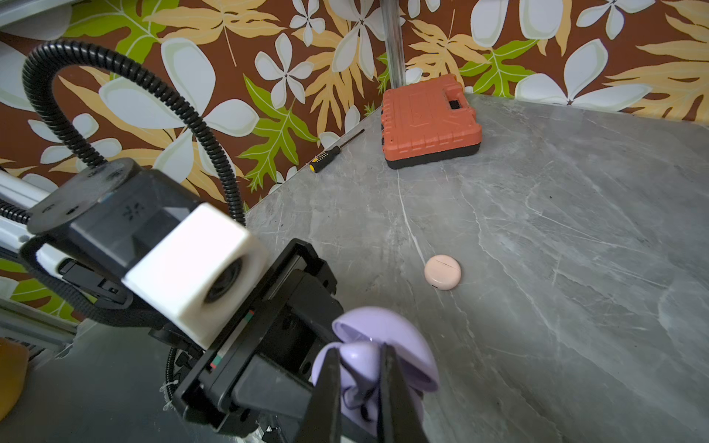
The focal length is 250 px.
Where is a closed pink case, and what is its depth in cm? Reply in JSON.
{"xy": [442, 271], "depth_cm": 35.1}
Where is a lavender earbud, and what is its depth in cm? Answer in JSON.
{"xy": [360, 367], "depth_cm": 8.6}
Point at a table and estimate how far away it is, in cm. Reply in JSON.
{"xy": [575, 230], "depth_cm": 35.6}
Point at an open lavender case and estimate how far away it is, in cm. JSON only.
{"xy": [406, 344], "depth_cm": 9.9}
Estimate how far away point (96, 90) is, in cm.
40.2
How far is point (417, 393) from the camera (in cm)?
10.0
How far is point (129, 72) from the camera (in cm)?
10.7
